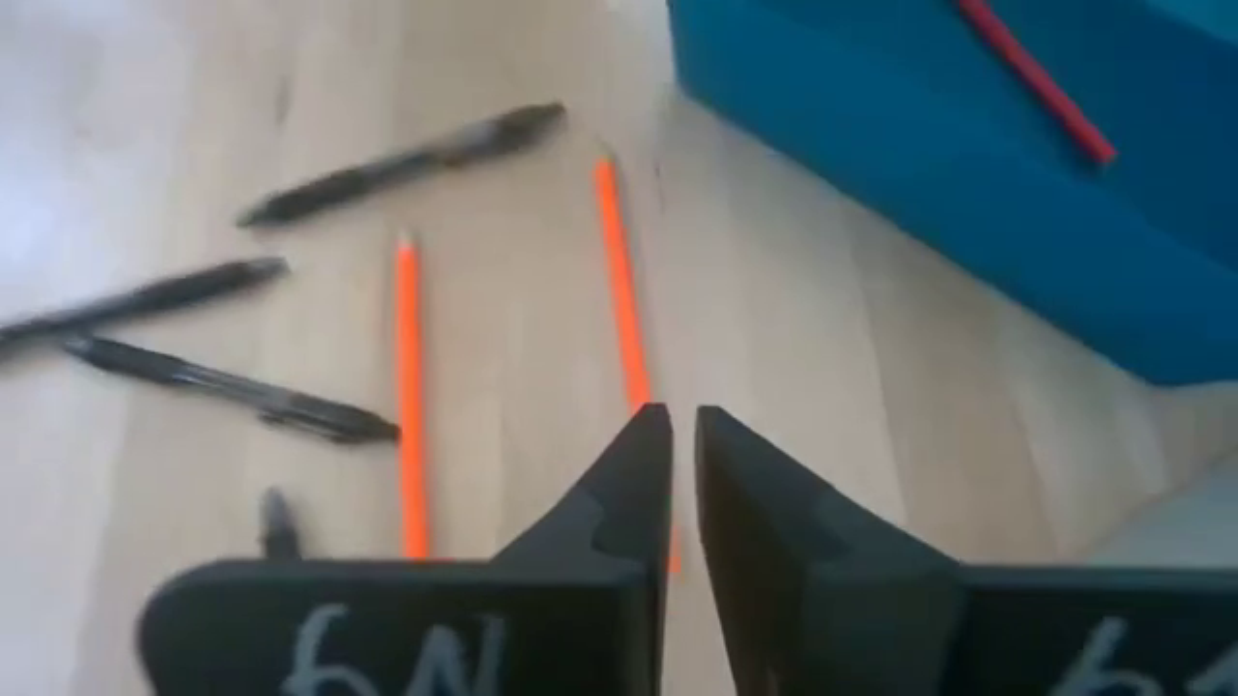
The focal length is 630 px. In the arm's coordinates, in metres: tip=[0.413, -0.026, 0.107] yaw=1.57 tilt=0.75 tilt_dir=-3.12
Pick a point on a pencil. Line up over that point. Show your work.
Pencil: at (407, 252)
Going straight down, the gripper lands at: (655, 527)
Gap right in the image ≈ -0.097 m
Gap up in the image ≈ 0.105 m
Image right, in the arm's axes = (cos(yaw), sin(yaw)) = (cos(1.57), sin(1.57)) = (0.001, 1.000)
Image up, in the arm's axes = (-sin(yaw), cos(yaw)) = (-1.000, 0.001)
Move = gap right * image right + gap up * image up = -0.097 * (0.001, 1.000) + 0.105 * (-1.000, 0.001) = (-0.105, -0.097) m
Goal = tip + move = (0.413, -0.026) + (-0.105, -0.097) = (0.308, -0.123) m
Length of the move = sqrt((-0.105)^2 + (-0.097)^2) = 0.143 m
Lined up before the move (within 0.02 m)? 0.143 >= 0.02, so no
